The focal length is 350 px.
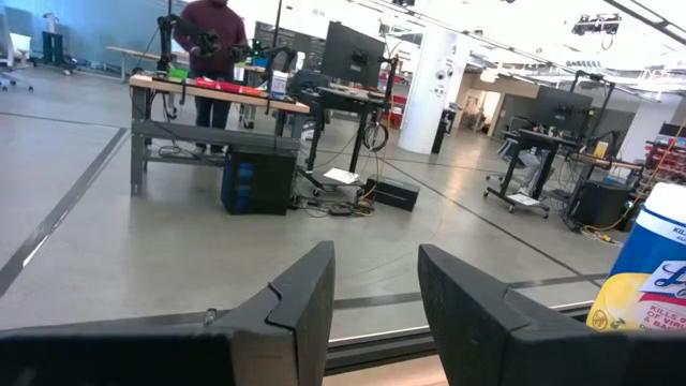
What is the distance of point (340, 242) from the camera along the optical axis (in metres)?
2.040

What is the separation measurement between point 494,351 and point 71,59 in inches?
227.46

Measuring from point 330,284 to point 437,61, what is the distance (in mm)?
4657

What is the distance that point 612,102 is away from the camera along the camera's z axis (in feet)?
14.737

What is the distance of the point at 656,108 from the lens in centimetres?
423.7

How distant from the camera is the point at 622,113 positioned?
14.698ft

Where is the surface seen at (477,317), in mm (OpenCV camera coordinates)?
(26, 24, 69)

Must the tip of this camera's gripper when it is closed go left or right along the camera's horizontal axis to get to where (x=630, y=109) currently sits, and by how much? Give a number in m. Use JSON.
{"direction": "right", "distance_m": 3.678}

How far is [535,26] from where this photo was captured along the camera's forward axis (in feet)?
14.868

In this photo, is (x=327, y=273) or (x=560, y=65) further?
(x=560, y=65)

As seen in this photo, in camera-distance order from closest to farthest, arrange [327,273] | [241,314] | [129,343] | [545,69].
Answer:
[129,343]
[241,314]
[327,273]
[545,69]

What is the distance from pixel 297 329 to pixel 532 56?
556.1cm

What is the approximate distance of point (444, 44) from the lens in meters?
4.241

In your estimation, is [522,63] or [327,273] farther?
[522,63]

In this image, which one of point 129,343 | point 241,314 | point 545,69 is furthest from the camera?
point 545,69

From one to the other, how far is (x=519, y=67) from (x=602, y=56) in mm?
972

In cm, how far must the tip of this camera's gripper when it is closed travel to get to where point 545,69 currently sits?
558.4

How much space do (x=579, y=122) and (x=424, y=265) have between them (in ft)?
13.033

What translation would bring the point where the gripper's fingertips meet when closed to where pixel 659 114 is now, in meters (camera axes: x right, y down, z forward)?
(3.847, -1.031, 4.106)

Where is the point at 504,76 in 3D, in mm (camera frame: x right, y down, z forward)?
(2227, -1686, 4848)

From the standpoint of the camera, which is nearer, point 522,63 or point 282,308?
point 282,308

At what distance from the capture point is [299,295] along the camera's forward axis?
0.070 meters

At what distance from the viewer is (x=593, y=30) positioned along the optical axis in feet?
14.320

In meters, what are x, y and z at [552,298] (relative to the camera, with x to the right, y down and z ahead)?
(1.147, 0.568, 1.909)

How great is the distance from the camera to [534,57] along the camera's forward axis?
4632mm

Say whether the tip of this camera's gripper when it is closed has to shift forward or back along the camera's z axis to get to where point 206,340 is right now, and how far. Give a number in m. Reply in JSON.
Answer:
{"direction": "back", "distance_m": 0.075}

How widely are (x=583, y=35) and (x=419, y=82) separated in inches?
87.92
